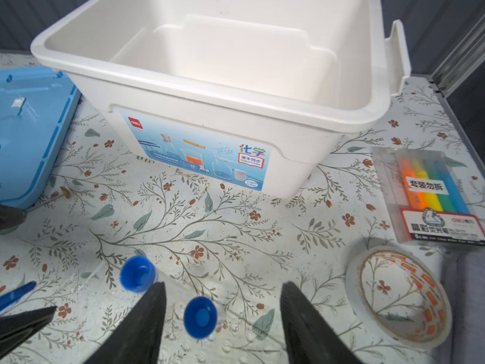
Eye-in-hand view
- In the unaltered camera image, is the tape roll to the left or right of the gripper?
= right
- In this photo, which edge of the test tube faces toward the tape roll: left or right?
= right
- A list sorted from nearest to farthest from the camera puts the test tube before the tape roll. Is that order wrong or correct?
= correct
